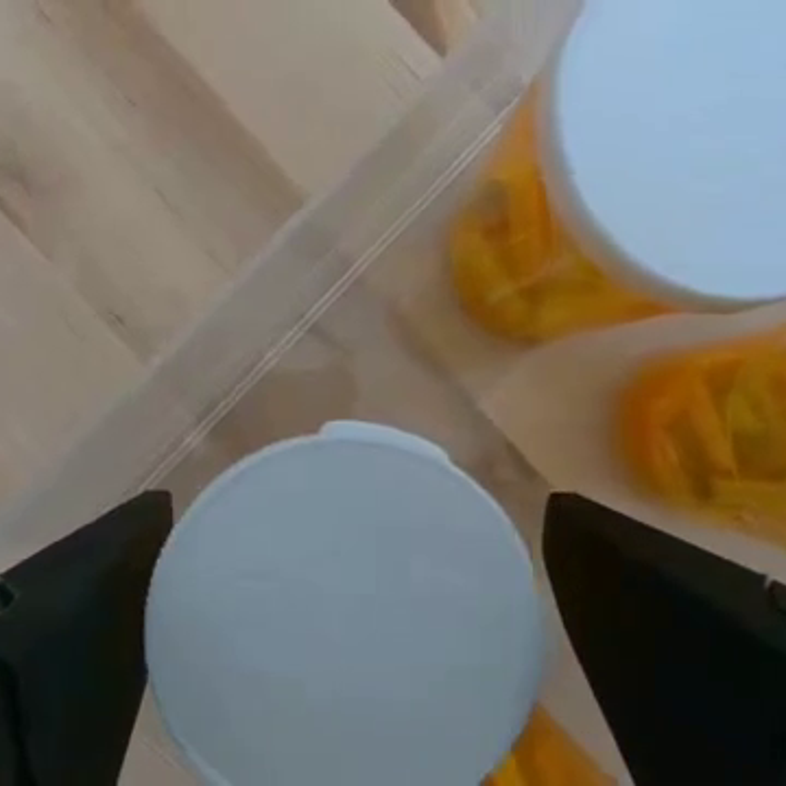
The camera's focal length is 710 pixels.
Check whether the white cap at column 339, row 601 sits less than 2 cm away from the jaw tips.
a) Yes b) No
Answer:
b) No
